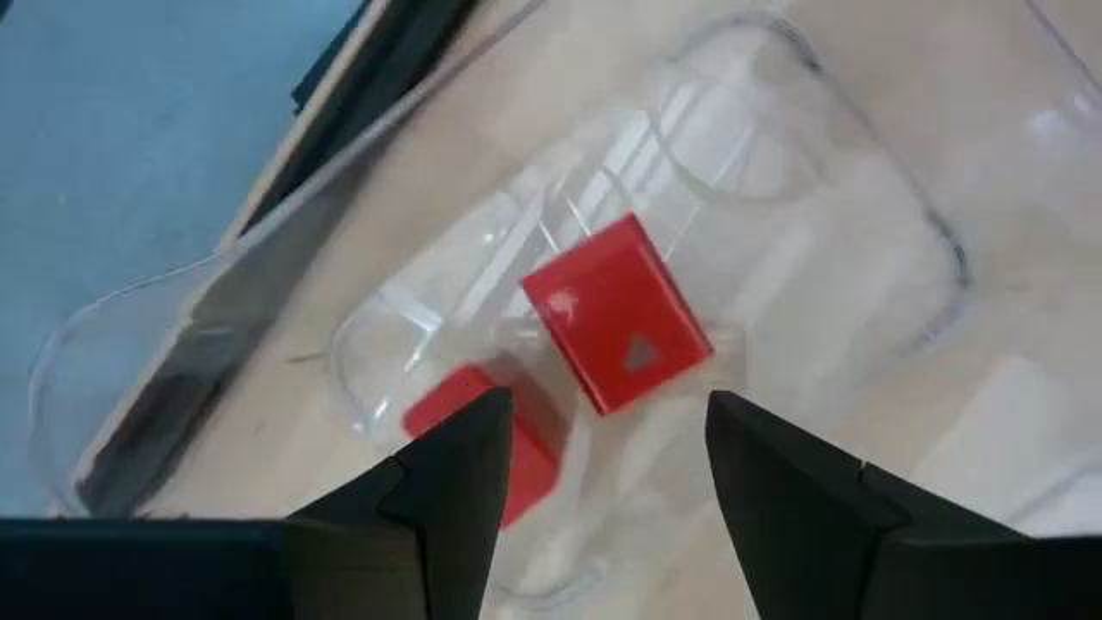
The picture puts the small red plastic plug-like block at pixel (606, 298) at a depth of 18.5 cm.
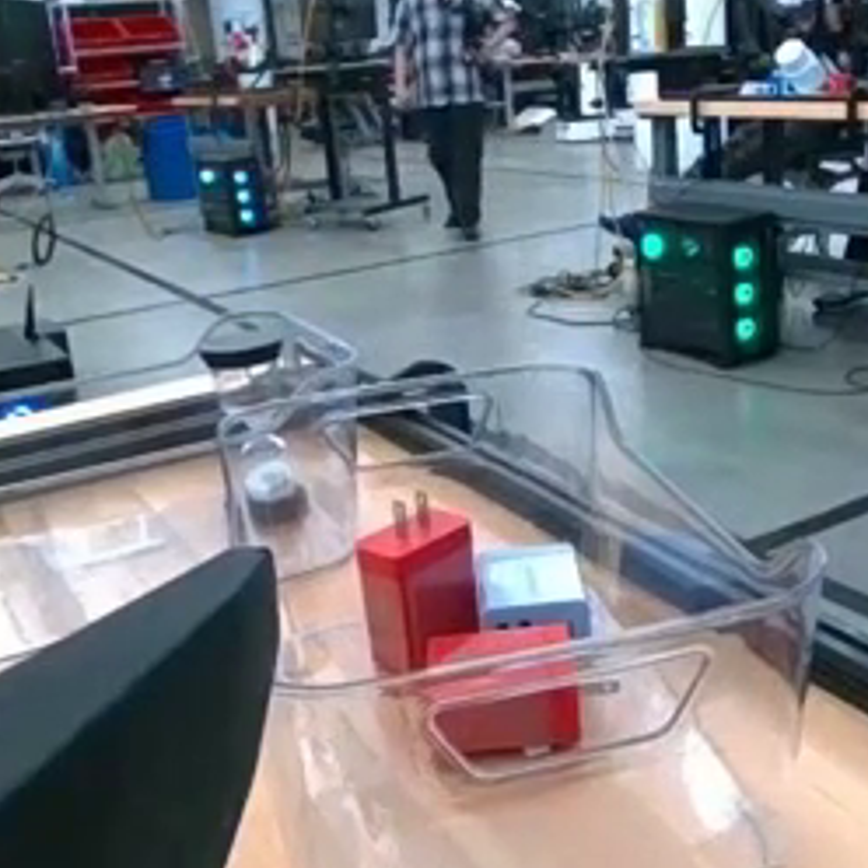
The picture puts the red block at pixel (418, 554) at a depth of 47.0 cm.
